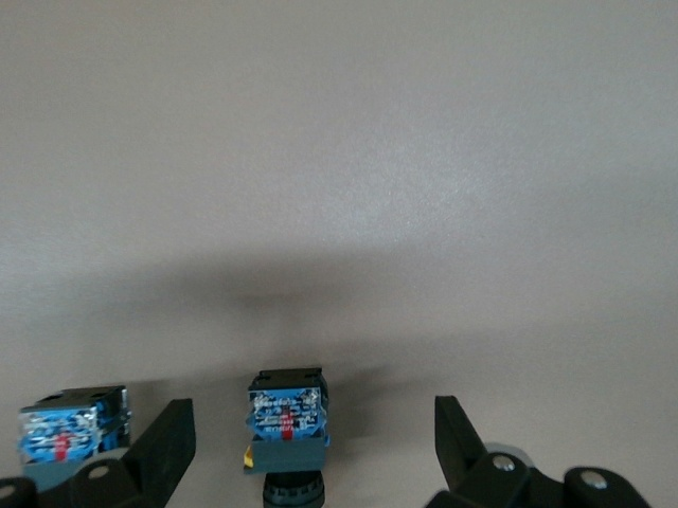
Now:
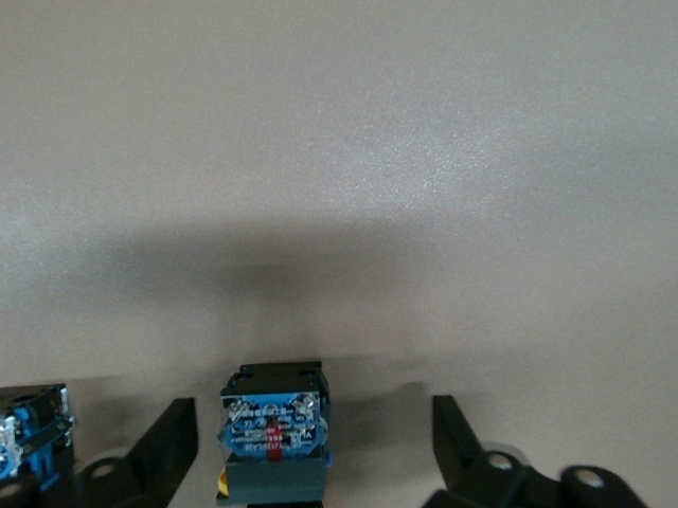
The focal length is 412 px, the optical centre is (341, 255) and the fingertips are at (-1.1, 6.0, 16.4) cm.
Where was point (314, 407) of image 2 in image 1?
[317, 399]
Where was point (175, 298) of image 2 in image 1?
[210, 319]
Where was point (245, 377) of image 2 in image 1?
[264, 379]
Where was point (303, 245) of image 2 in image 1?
[311, 276]
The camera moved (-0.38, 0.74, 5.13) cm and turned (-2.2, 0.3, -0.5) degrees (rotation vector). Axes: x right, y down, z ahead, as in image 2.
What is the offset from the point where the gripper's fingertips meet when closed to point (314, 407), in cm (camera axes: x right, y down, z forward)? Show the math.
In image 1: (317, 399)
Lens distortion: small
With the camera's turn undone = (317, 399) rotated by (2.2, -0.3, 0.5) degrees = (314, 381)
Parallax in y = 381 - 407 = -26 px
Pixels from centre = 381 - 255 = 126 px
Depth = (focal length · move down - pixels from centre · move ahead) / parallax = (412 · 0.74 - 126 · 5.13) / (-26) = (304.88 - 646.38) / (-26) = -341.5 / (-26) = 13.1 cm
Right of the camera = (x - centre x) · depth / focal length = (314 - 341) · 13.1 / 412 = -0.9 cm
Down from the camera = (y - centre y) · depth / focal length = (407 - 255) · 13.1 / 412 = 4.8 cm
From the fingertips = (right, down, depth) - fingertips = (-0.9, 4.8, 13.1) - (-1.1, 6.0, 16.4) = (0.2, -1.2, -3.3) cm
Between the fingers? maybe
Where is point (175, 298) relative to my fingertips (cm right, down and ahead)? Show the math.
In image 1: (210, 319)
Lens distortion: small
With the camera's turn undone = (210, 319) rotated by (2.2, -0.3, 0.5) degrees = (208, 302)
Parallax in x = 208 - 175 = 33 px
Pixels from centre = 208 - 341 = -133 px
Depth = (focal length · move right - pixels from centre · move ahead) / parallax = (412 · (-0.38) - (-133) · 5.13) / 33 = (-156.56 - (-682.29)) / 33 = 525.73 / 33 = 15.9 cm
Right of the camera = (x - centre x) · depth / focal length = (175 - 341) · 15.9 / 412 = -6.4 cm
Down from the camera = (y - centre y) · depth / focal length = (298 - 255) · 15.9 / 412 = 1.7 cm
From the fingertips = (right, down, depth) - fingertips = (-6.4, 1.7, 15.9) - (-1.1, 6.0, 16.4) = (-5.3, -4.3, -0.5) cm
Between the fingers? no
